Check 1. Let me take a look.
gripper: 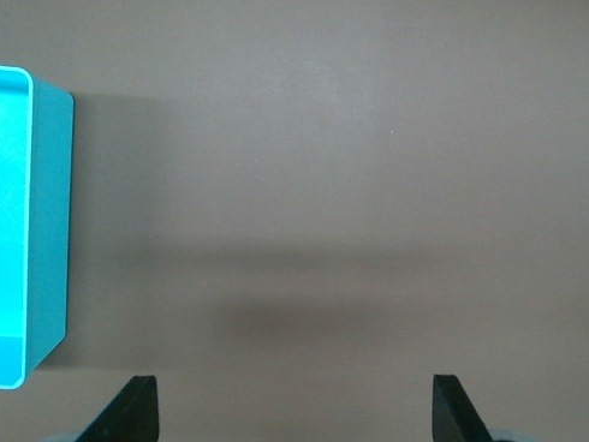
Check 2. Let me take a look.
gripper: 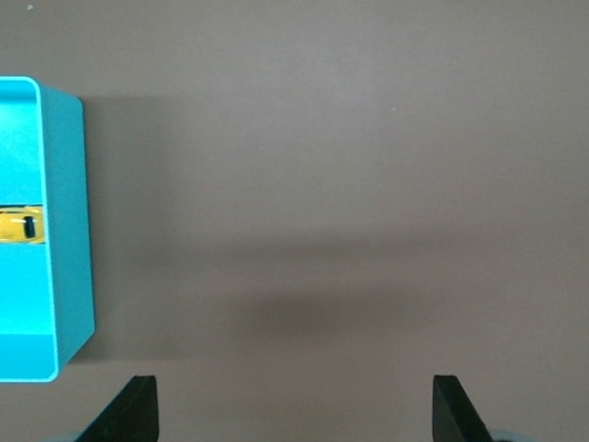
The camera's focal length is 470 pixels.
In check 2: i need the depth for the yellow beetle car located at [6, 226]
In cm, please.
Somewhere near 57.6 centimeters.

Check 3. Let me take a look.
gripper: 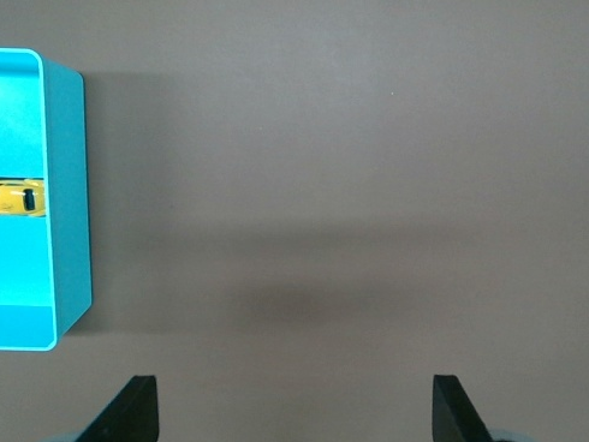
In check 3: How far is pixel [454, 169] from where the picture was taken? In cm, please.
Somewhere near 57.1 centimeters.

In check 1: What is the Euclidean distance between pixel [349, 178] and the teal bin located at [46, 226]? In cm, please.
33.7 centimeters

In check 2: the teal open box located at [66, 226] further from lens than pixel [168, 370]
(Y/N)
N

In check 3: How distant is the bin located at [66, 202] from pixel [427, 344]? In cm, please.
~47.9 centimeters

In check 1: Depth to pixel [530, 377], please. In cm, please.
About 59.3 centimeters from the camera.

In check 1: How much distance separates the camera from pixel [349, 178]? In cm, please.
I'd estimate 56.0 centimeters.

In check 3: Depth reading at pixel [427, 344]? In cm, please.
61.7 centimeters.

